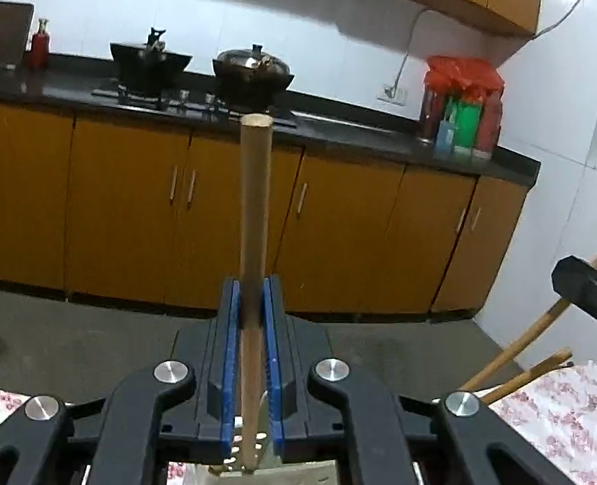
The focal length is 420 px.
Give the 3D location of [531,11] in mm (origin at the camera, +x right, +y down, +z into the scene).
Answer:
(1203, -1075, 1616)

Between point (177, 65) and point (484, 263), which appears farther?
point (484, 263)

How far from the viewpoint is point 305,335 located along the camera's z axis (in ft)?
0.311

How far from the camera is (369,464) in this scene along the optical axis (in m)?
0.059

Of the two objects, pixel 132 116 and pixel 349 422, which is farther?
pixel 132 116

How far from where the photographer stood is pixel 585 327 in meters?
1.440

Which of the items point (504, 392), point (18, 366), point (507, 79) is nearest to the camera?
point (504, 392)

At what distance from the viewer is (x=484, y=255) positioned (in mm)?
1847

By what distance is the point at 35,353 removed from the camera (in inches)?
43.68

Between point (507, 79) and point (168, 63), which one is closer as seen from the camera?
point (168, 63)

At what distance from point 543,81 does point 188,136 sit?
1.662 metres

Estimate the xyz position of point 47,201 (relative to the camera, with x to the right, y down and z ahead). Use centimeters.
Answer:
(-80.9, -11.4, 118.3)

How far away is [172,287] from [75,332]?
0.389m

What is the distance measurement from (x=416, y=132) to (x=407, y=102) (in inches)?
6.34

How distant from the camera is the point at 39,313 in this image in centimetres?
127.8

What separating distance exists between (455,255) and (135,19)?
1724 millimetres

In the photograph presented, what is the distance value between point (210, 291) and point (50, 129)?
79.5 cm

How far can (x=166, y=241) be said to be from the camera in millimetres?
1369

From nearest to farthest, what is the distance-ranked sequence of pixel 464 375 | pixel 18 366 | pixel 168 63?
pixel 18 366 < pixel 168 63 < pixel 464 375

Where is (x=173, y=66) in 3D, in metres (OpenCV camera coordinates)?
(-0.432, -0.608, 1.324)

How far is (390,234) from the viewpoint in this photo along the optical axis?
1.622m

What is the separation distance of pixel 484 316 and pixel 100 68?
2.175 metres

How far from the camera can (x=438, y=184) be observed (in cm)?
159.1
